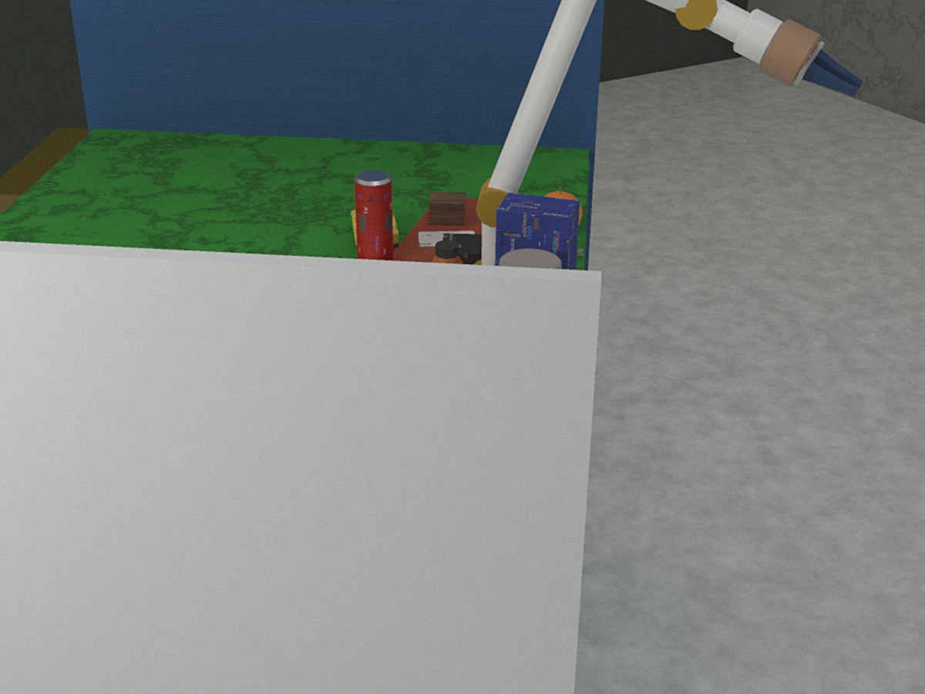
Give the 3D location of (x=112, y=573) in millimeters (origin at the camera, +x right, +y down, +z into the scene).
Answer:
(-346, 223, 1242)

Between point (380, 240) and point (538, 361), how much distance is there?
767 mm

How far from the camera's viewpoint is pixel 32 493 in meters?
1.204

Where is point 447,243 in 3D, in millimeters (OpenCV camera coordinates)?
(-19, -133, 1608)

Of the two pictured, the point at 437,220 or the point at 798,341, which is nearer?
the point at 437,220

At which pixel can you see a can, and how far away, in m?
[374, 215], 1.782 m

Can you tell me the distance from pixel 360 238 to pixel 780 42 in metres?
0.636

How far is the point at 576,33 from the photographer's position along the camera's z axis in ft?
5.147

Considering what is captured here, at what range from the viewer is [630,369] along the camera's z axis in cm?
338.1

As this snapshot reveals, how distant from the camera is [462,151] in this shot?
226.2 centimetres

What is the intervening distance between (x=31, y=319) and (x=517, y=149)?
0.740 m

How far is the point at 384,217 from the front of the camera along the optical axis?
5.869ft

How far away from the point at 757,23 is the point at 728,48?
15.047 ft

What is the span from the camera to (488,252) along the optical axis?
1725 mm

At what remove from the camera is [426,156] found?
7.348 feet

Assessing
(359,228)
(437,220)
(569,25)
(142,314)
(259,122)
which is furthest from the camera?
(259,122)

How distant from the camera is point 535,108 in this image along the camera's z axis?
1617 mm

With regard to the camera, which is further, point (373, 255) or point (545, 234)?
point (373, 255)
